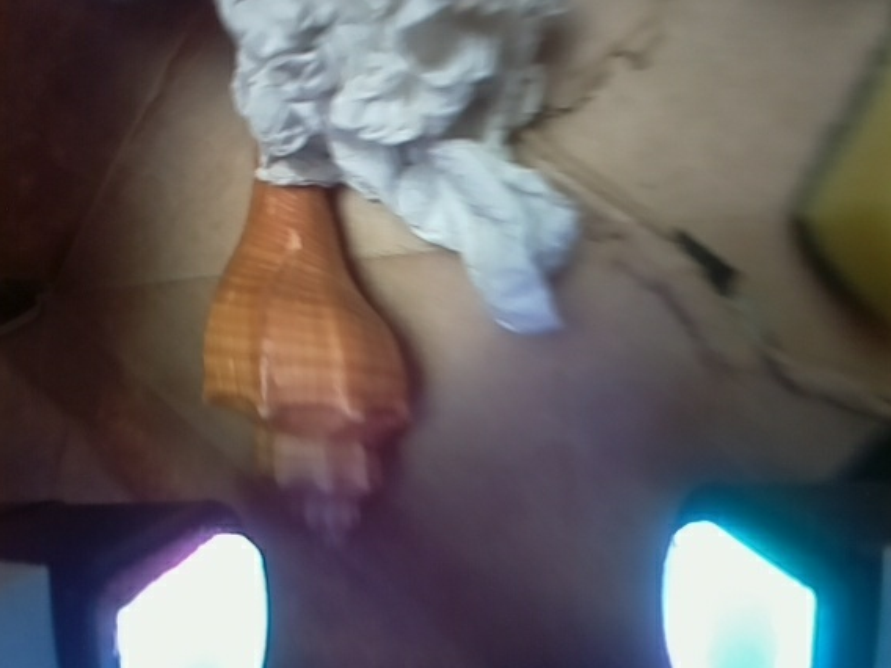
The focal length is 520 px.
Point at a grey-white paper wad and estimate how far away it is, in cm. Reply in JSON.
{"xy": [391, 83], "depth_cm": 6.5}
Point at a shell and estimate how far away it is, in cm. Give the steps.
Pixel: (297, 345)
Endpoints: (240, 238), (360, 497)
Size in the image = √((360 − 240)² + (497 − 238)²) = 285 px
True size ≈ 4.7 cm
Distance = focal length × true size ÷ size in the image = 520 × 4.7 ÷ 285 = 8.6 cm
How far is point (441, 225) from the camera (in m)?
0.08
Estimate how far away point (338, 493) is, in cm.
8.5
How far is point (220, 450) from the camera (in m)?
0.10
